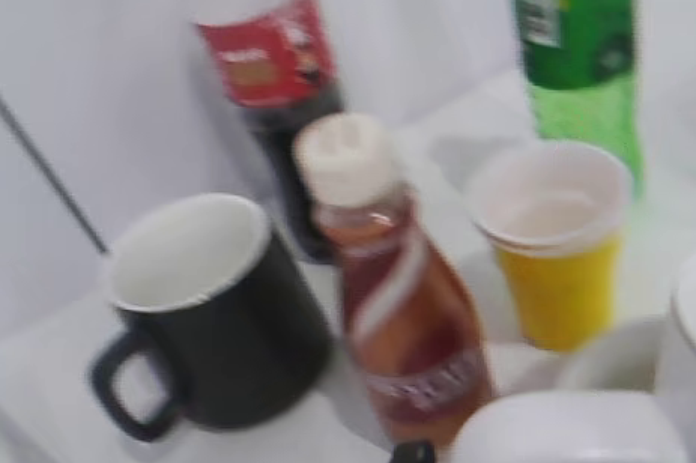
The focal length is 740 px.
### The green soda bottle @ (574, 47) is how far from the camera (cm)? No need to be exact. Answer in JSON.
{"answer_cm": 35}

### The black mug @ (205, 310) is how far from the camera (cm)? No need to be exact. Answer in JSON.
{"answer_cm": 32}

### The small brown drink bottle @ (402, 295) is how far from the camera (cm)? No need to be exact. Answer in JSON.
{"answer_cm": 28}

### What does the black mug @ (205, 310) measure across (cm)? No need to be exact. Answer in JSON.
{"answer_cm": 10}

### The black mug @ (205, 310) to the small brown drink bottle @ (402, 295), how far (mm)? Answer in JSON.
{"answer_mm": 101}

